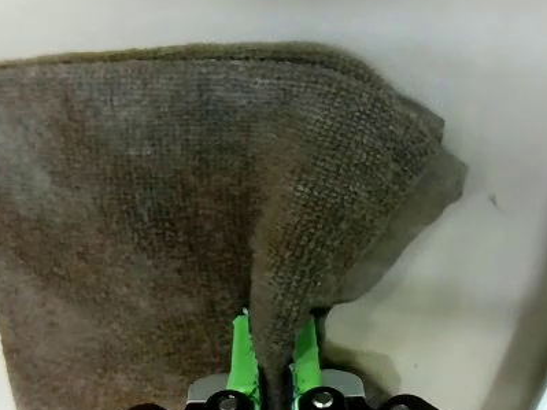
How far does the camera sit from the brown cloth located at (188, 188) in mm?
I'd say 140 mm.
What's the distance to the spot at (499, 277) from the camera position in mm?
154 mm or so.
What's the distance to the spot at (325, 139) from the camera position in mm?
The spot at (325, 139) sits about 125 mm away.
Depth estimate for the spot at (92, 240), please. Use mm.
148 mm.
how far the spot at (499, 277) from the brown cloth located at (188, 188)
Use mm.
Estimated: 104 mm.
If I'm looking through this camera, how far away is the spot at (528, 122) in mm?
Estimated at 136 mm.
